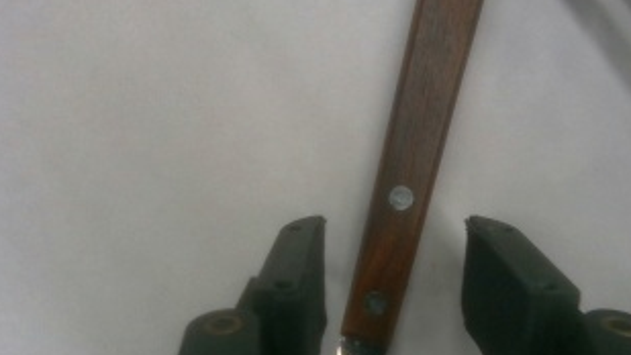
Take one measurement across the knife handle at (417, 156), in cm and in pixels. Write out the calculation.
Physical size ≈ 1.4 cm
Edge pixels: (384, 148), (439, 162)
Size in pixels = √((439 − 384)² + (162 − 148)²) = 57 px
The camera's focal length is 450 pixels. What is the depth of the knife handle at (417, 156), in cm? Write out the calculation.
Depth = focal length × physical size / size in pixels = 450 × 1.4 / 57 = 11.1 cm
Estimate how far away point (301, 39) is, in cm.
12.1
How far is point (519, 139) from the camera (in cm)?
11.8
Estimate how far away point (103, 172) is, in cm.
12.4
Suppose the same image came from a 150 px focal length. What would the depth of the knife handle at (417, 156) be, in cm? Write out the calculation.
Depth = focal length × physical size / size in pixels = 150 × 1.4 / 57 = 3.7 cm
